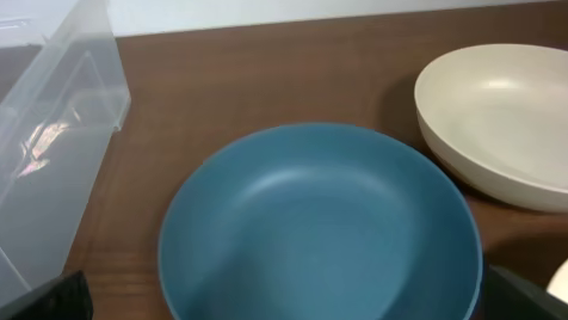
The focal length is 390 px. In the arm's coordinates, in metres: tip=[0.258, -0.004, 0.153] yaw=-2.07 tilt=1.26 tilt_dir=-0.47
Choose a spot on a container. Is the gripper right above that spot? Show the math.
Container: at (14, 100)
Spot straight below the gripper: below the image
Gap right in the image ≈ -0.166 m
Gap up in the image ≈ 0.148 m
Image right, in the arm's axes = (cos(yaw), sin(yaw)) = (cos(-2.07), sin(-2.07)) = (-0.479, -0.878)
Image up, in the arm's axes = (-sin(yaw), cos(yaw)) = (0.878, -0.479)
Move = gap right * image right + gap up * image up = -0.166 * (-0.479, -0.878) + 0.148 * (0.878, -0.479) = (0.209, 0.075) m
Goal = tip + move = (0.258, -0.004) + (0.209, 0.075) = (0.467, 0.071) m
Length of the move = sqrt(0.209^2 + 0.075^2) = 0.222 m
Lined up (within 0.02 m)? 0.222 >= 0.02, so no
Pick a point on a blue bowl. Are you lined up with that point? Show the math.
Blue bowl: at (320, 262)
Spot straight below the gripper: below the image
Gap right in the image ≈ 0.020 m
Gap up in the image ≈ 0.105 m
Image right, in the arm's axes = (cos(yaw), sin(yaw)) = (cos(-2.07), sin(-2.07)) = (-0.479, -0.878)
Image up, in the arm's axes = (-sin(yaw), cos(yaw)) = (0.878, -0.479)
Move = gap right * image right + gap up * image up = 0.020 * (-0.479, -0.878) + 0.105 * (0.878, -0.479) = (0.083, -0.068) m
Goal = tip + move = (0.258, -0.004) + (0.083, -0.068) = (0.341, -0.072) m
Length of the move = sqrt(0.083^2 + (-0.068)^2) = 0.107 m
Lined up (within 0.02 m)? 0.107 >= 0.02, so no
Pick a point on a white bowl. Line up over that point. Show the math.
White bowl: at (539, 120)
Spot straight below the gripper: below the image
Gap right in the image ≈ 0.245 m
Gap up in the image ≈ 0.253 m
Image right, in the arm's axes = (cos(yaw), sin(yaw)) = (cos(-2.07), sin(-2.07)) = (-0.479, -0.878)
Image up, in the arm's axes = (-sin(yaw), cos(yaw)) = (0.878, -0.479)
Move = gap right * image right + gap up * image up = 0.245 * (-0.479, -0.878) + 0.253 * (0.878, -0.479) = (0.105, -0.336) m
Goal = tip + move = (0.258, -0.004) + (0.105, -0.336) = (0.363, -0.340) m
Length of the move = sqrt(0.105^2 + (-0.336)^2) = 0.352 m
Already lined up (within 0.02 m)? 0.352 >= 0.02, so no
